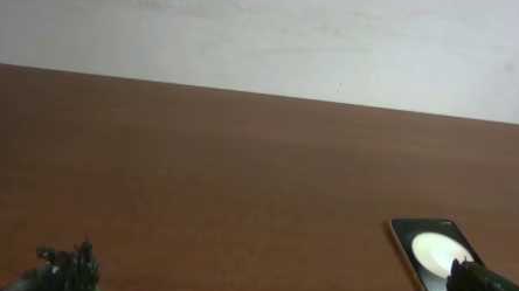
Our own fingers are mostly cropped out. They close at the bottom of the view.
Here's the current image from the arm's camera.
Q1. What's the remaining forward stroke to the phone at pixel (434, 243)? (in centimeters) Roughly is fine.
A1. Approximately 21 cm.

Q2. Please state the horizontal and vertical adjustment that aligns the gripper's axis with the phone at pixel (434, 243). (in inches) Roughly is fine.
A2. Move the gripper 6 in right and 7 in down.

